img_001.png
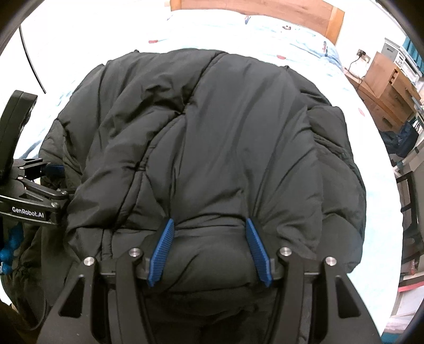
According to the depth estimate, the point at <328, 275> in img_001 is 5.2 cm from the camera.
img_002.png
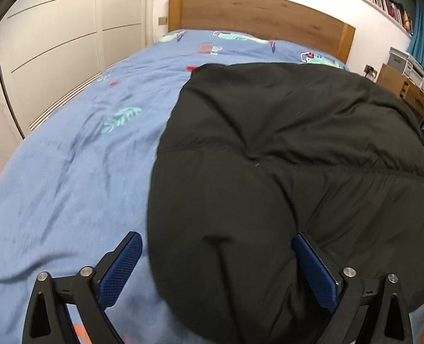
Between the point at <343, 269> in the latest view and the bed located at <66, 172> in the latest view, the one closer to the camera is the point at <343, 269> in the latest view.
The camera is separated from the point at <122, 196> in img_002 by 21.0 cm.
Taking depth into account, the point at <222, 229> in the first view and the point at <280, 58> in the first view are 58.4 cm apart.
